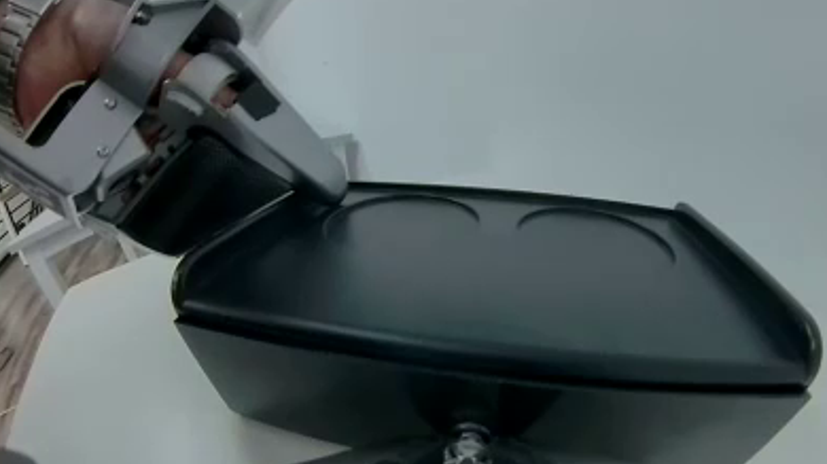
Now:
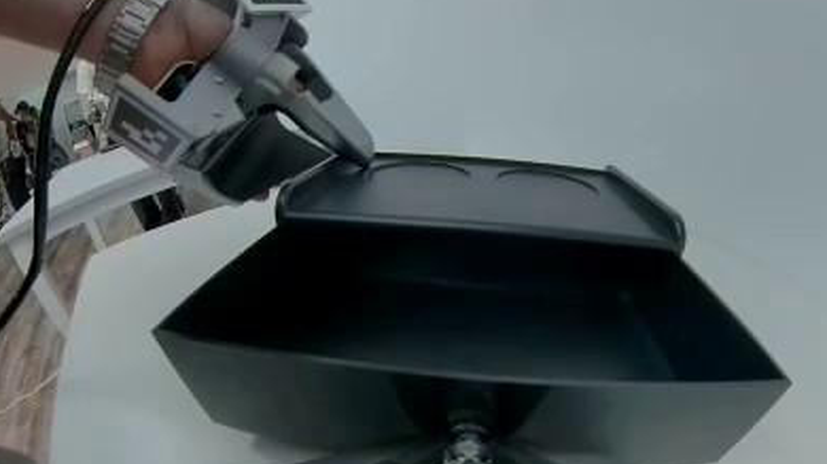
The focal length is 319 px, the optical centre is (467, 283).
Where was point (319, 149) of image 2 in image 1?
[272, 182]
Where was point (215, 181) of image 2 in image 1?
[135, 233]
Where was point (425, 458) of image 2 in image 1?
on the gripper
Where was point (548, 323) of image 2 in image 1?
out of view
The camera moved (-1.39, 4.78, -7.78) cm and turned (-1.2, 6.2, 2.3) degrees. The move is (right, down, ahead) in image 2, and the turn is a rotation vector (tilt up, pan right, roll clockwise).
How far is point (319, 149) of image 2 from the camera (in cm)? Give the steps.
In image 1: (272, 182)
Lens distortion: too large to triangulate
Depth ≈ 22.9 cm
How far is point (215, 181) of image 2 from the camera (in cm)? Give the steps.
In image 1: (135, 233)
Lens distortion: too large to triangulate
Depth ≈ 17.8 cm
